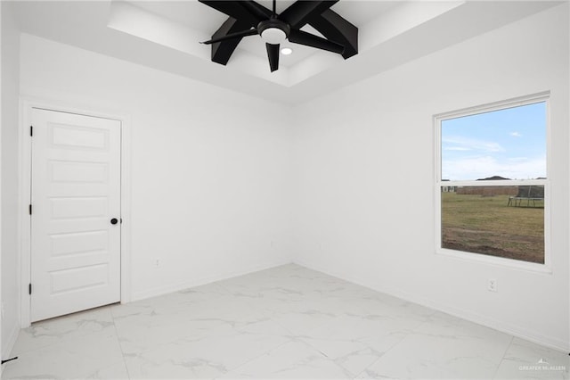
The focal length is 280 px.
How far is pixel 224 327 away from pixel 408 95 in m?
3.27

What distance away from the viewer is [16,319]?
2.57 m

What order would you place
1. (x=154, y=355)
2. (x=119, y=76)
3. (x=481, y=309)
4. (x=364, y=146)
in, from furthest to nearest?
(x=364, y=146)
(x=119, y=76)
(x=481, y=309)
(x=154, y=355)

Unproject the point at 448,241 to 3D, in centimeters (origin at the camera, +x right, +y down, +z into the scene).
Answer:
(184, 58, 320)

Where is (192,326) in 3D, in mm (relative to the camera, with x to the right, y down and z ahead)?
(-892, 1323, 2750)

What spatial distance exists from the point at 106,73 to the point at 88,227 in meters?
1.73

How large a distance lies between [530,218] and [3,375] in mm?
4480

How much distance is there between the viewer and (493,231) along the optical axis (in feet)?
9.57

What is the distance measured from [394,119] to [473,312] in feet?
7.45

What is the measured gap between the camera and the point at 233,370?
2.10 metres

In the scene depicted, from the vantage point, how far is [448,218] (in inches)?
126

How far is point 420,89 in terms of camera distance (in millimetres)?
3281

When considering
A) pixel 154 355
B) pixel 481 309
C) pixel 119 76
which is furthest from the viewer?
pixel 119 76

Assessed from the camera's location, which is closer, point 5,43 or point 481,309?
point 5,43

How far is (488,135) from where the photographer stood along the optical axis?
2.94 m

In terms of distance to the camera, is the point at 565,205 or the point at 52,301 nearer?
the point at 565,205

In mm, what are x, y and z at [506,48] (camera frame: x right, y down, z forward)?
(2068, -1319, 2654)

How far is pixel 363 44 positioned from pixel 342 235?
8.26 ft

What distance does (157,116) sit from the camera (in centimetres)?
357

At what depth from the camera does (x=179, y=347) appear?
240 centimetres

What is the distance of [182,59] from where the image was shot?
328 cm

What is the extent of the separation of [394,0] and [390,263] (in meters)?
2.89

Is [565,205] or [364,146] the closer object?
[565,205]
